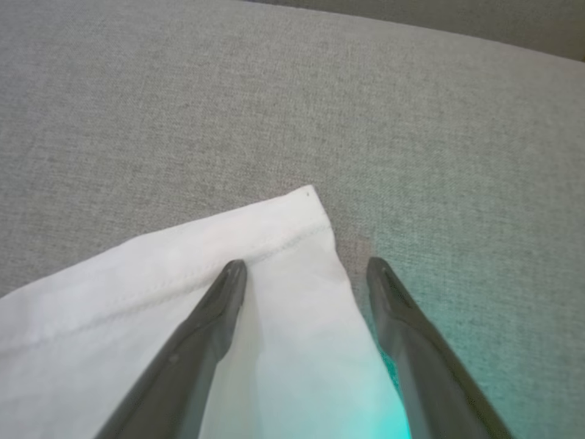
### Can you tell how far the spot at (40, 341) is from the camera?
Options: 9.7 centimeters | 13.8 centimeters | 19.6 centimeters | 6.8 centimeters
9.7 centimeters

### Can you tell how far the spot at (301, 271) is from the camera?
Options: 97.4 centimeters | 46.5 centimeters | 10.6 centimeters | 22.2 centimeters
10.6 centimeters

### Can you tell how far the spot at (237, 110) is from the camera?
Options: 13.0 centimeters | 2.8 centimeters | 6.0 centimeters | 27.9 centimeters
13.0 centimeters

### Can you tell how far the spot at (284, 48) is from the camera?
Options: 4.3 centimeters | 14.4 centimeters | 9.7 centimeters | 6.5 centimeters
14.4 centimeters

